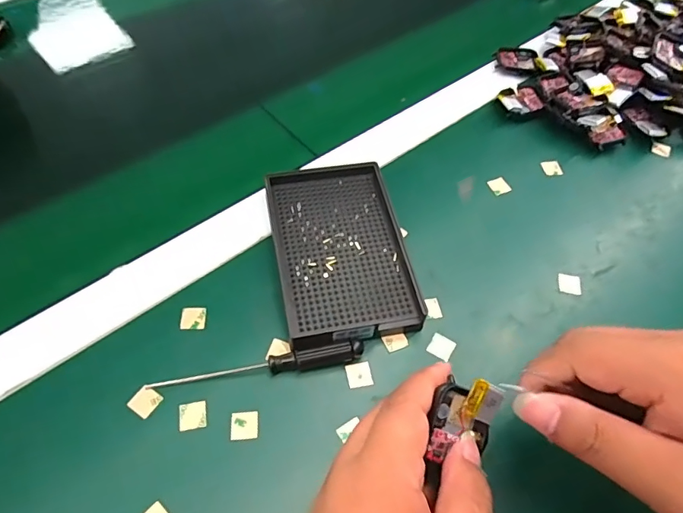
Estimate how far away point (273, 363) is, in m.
0.284
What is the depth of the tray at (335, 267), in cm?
33.6
